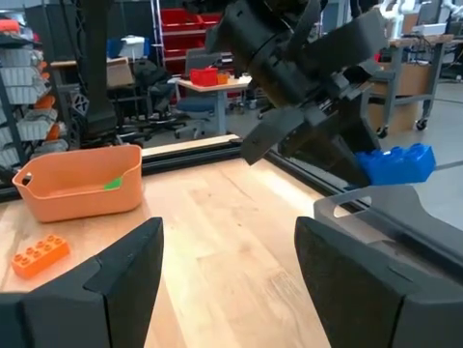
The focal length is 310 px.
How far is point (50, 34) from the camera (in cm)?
265.5
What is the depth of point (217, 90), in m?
2.577
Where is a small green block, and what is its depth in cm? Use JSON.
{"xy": [116, 183], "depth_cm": 52.0}
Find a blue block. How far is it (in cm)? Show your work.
Pixel: (399, 165)
Edges: (394, 148), (400, 184)
Apparent span = √((400 - 394)² + (184 - 148)²) = 36 px
Real span ≈ 3.1 cm
Distance from the camera = focal length × real span / apparent span = 310 × 3.1 / 36 = 26.7 cm
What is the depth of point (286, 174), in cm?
61.9
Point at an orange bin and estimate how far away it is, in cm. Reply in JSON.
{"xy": [77, 184], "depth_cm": 58.6}
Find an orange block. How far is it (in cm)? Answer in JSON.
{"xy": [40, 255], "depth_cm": 39.9}
